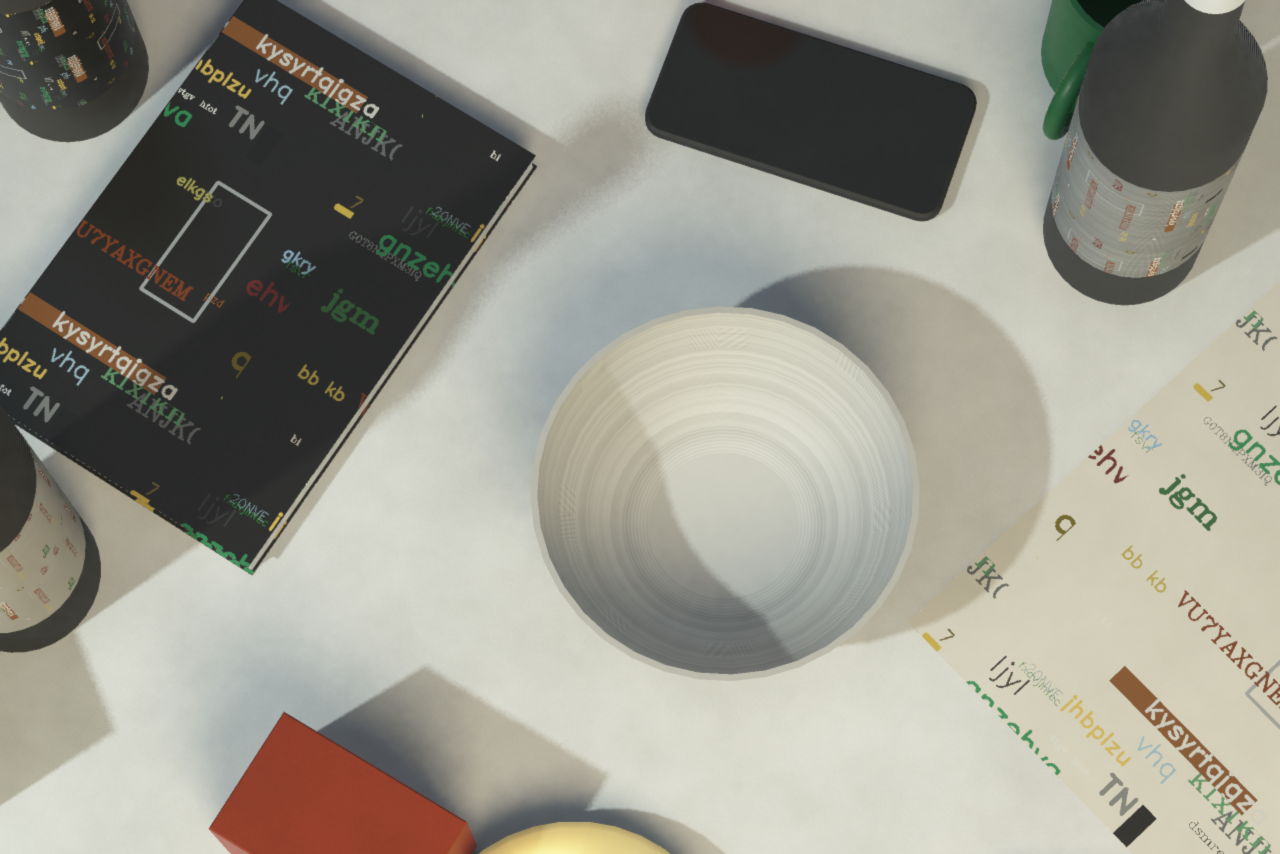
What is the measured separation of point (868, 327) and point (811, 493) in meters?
0.089

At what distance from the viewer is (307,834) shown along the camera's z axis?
1372mm

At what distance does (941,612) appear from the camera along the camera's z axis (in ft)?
4.800

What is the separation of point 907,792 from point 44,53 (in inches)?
20.42

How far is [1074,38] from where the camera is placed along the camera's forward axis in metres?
1.470

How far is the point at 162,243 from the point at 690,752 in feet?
1.151

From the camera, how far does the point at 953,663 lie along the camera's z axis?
1.456 m

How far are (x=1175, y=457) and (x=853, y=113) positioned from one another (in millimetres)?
227

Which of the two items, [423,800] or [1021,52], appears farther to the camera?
[1021,52]

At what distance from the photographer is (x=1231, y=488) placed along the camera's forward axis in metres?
1.478

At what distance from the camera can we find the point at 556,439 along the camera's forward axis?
1.438 m

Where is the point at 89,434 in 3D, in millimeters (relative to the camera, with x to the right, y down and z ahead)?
(-258, 4, 1480)

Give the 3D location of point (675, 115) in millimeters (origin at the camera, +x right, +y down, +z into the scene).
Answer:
(17, -151, 1529)

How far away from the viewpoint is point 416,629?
1.466 m

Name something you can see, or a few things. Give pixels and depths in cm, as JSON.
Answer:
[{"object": "phone", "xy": [811, 111], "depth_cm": 152.8}]

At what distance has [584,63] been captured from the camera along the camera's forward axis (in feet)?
5.075

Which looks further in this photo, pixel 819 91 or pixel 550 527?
pixel 819 91
